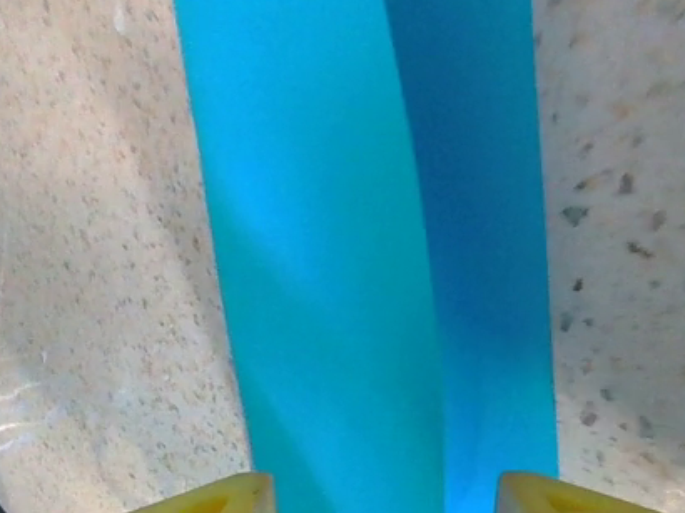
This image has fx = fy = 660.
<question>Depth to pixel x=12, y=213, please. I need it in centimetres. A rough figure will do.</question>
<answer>33 centimetres</answer>
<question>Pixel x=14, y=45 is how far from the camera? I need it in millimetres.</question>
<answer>293 millimetres</answer>
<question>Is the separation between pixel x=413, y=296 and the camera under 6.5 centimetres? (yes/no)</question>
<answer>no</answer>
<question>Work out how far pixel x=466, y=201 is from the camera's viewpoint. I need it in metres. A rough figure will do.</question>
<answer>0.12 metres</answer>
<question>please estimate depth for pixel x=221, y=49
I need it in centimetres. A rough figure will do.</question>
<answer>17 centimetres</answer>
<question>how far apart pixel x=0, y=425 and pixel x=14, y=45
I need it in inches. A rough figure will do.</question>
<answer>10 inches</answer>
